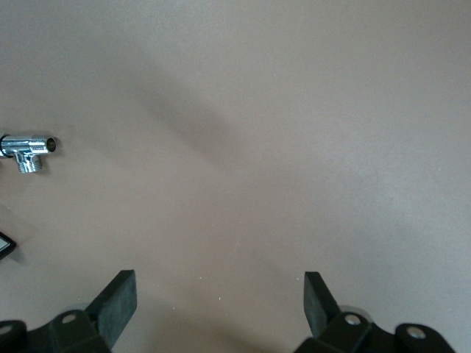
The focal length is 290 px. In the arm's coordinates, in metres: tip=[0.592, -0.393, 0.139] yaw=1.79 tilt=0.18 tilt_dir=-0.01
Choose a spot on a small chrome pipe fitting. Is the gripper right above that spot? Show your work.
Small chrome pipe fitting: at (30, 147)
Going straight down, the gripper lands at: (233, 202)
Gap right in the picture: about -0.199 m
Gap up in the picture: about 0.064 m
Picture right, in the arm's axes = (cos(yaw), sin(yaw)) = (cos(1.79), sin(1.79)) = (-0.217, 0.976)
Picture up, in the arm's axes = (-sin(yaw), cos(yaw)) = (-0.976, -0.217)
Move = gap right * picture right + gap up * picture up = -0.199 * (-0.217, 0.976) + 0.064 * (-0.976, -0.217) = (-0.019, -0.208) m
New position = tip + move = (0.592, -0.393) + (-0.019, -0.208) = (0.573, -0.601) m
Distance to move = sqrt((-0.019)^2 + (-0.208)^2) = 0.209 m
Lined up (within 0.02 m)? 0.209 >= 0.02, so no
